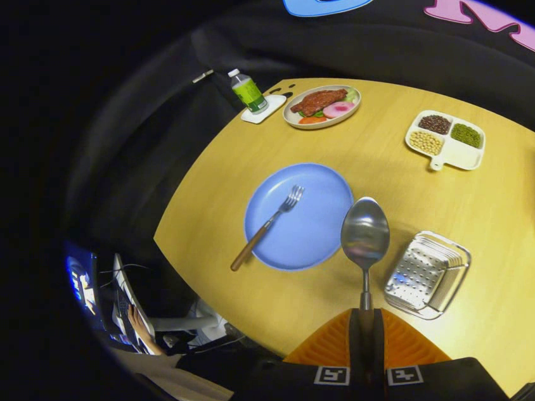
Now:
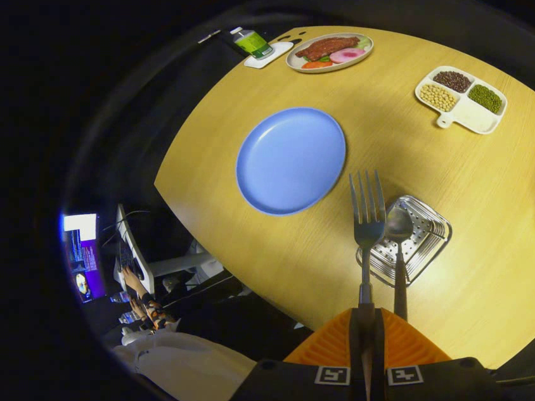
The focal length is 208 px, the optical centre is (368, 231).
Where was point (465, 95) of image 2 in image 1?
[448, 136]
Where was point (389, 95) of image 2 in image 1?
[382, 148]
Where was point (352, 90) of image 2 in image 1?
[348, 146]
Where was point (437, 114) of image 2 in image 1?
[429, 159]
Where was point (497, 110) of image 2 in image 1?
[478, 144]
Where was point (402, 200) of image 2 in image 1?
[414, 243]
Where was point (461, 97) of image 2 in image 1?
[445, 139]
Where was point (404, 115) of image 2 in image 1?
[400, 164]
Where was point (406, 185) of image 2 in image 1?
[414, 230]
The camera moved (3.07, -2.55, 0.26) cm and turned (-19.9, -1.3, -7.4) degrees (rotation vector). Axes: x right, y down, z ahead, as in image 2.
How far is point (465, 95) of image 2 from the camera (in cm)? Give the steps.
Match in image 1: (448, 136)
Lens distortion: too large to triangulate
Estimated depth ≈ 26.5 cm
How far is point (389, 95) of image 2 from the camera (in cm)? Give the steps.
Match in image 1: (382, 148)
Lens distortion: too large to triangulate
Estimated depth ≈ 29.4 cm
